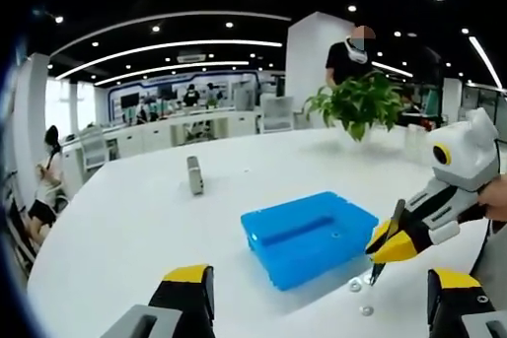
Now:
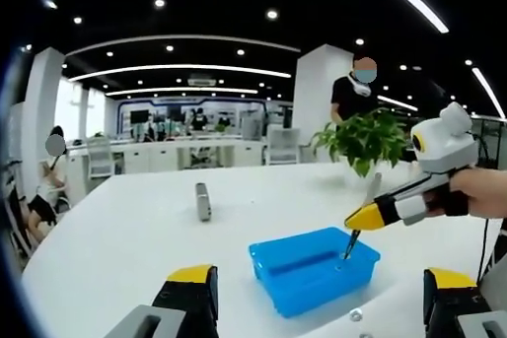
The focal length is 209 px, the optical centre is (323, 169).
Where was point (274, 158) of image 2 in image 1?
[268, 126]
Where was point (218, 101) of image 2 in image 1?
[209, 75]
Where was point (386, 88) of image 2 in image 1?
[380, 54]
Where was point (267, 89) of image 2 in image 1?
[258, 59]
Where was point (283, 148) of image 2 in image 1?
[277, 116]
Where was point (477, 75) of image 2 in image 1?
[474, 44]
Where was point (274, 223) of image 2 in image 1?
[268, 191]
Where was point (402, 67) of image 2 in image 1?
[397, 34]
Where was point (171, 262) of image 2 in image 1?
[165, 241]
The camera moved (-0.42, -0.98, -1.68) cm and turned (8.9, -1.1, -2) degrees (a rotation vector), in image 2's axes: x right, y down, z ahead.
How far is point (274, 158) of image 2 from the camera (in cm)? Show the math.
Same point in image 1: (268, 126)
Lens distortion: small
With the camera's turn undone = (268, 126) rotated by (-8.9, 1.1, 2) degrees = (274, 157)
Disparity in y = 157 − 158 = -1 px, too small to triangulate
Estimated depth ≈ 300.1 cm
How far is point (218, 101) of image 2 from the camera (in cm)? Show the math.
Same point in image 1: (209, 75)
Lens distortion: too large to triangulate
Estimated depth ≈ 485.2 cm
